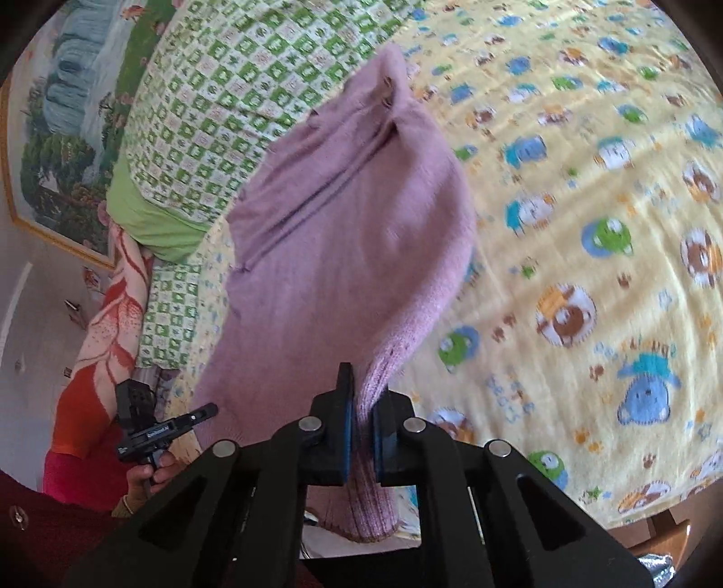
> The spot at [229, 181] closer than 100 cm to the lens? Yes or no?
Yes
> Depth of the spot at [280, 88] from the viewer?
It's roughly 43.4 cm from the lens.
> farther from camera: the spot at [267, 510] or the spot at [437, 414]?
The more distant is the spot at [437, 414].
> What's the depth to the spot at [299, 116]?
That's 50.0 cm.
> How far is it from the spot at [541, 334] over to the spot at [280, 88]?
roughly 60.2 cm
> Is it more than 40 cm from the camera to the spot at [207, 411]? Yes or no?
No
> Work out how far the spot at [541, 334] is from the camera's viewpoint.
It's 11.6 cm away.
